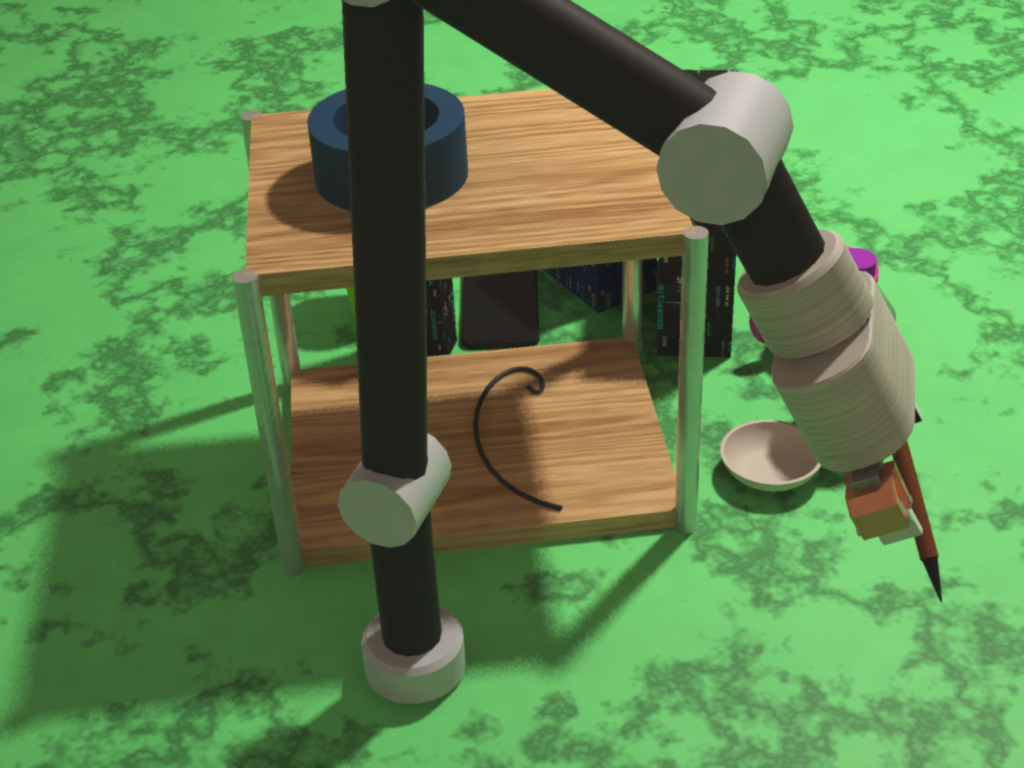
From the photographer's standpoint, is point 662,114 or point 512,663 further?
point 512,663

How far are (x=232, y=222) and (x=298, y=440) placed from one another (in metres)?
0.404

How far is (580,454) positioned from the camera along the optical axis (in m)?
1.261

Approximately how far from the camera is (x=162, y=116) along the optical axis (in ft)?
5.957

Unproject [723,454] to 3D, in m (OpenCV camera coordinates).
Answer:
(0.169, 0.056, 1.245)

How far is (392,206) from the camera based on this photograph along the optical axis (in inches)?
33.47

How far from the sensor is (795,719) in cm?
105.3

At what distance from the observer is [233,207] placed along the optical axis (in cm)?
163.9

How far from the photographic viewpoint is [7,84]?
1.902 metres

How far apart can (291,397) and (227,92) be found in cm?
65.0

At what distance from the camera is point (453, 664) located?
107.1cm

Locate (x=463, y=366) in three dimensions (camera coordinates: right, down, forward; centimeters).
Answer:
(-4.2, -1.5, 136.4)

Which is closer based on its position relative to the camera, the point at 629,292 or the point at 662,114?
the point at 662,114

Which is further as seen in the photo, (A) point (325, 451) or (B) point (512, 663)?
(A) point (325, 451)

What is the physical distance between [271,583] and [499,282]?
42.9 centimetres

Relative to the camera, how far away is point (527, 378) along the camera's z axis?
1346 millimetres

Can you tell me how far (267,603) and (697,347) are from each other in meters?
0.371
